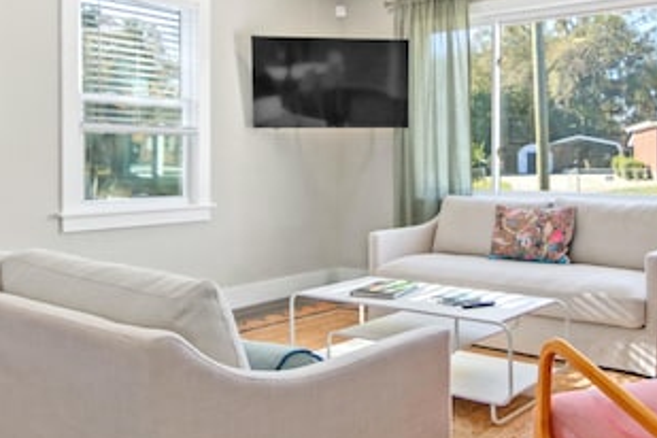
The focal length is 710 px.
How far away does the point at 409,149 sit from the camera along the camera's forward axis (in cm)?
529

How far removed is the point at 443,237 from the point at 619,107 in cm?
144

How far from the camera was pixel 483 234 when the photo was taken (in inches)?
177

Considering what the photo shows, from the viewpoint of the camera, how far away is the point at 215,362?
4.81 feet

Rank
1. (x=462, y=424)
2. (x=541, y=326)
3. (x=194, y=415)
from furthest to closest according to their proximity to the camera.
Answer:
(x=541, y=326)
(x=462, y=424)
(x=194, y=415)

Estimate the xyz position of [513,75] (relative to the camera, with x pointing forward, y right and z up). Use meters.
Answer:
(4.88, 1.33, 1.03)

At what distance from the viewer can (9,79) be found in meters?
4.02

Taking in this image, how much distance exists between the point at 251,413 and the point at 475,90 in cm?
404

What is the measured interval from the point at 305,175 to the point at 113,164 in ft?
5.14

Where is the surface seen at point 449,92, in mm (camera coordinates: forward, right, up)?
(4997, 882, 919)

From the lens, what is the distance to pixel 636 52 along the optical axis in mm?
4214

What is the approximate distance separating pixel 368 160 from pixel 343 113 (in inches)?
24.5

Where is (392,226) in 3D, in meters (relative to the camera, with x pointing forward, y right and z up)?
(5.53, 0.51, -0.05)

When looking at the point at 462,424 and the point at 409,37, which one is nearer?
the point at 462,424

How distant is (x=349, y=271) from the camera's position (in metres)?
5.85

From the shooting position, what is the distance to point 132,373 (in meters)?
1.34

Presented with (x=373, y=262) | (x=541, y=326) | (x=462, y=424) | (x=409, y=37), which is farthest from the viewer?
(x=409, y=37)

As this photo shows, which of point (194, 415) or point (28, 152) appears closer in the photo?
point (194, 415)

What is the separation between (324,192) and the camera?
5.83 m

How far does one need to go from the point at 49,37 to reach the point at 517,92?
298 centimetres

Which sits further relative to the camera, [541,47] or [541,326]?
[541,47]

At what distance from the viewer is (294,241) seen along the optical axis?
221 inches

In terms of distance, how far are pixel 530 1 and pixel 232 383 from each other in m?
4.01
